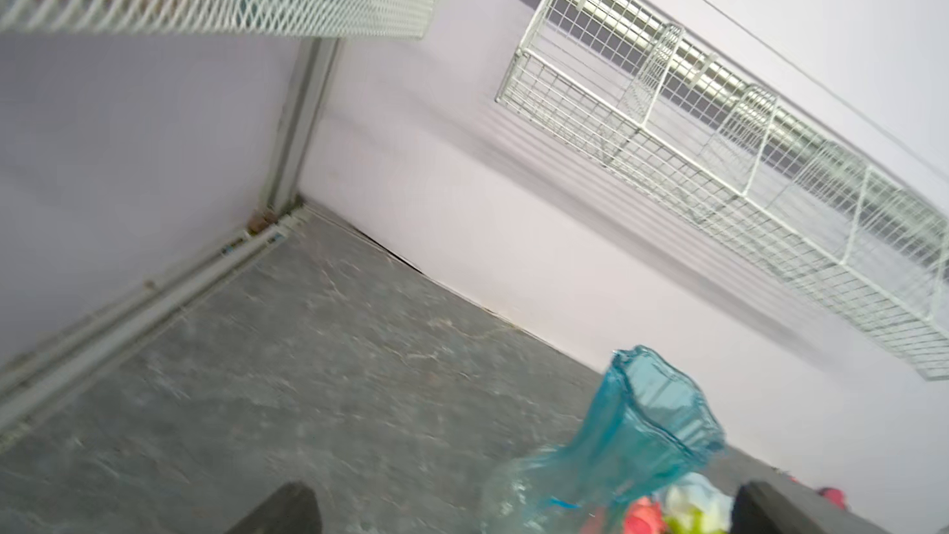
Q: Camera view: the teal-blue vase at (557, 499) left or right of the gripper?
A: From what I can see, right.
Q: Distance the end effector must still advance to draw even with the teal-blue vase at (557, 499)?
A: Roughly 139 mm ahead of the tips.
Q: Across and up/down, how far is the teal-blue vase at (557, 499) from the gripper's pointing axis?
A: Move the gripper 28 mm right and 191 mm down.
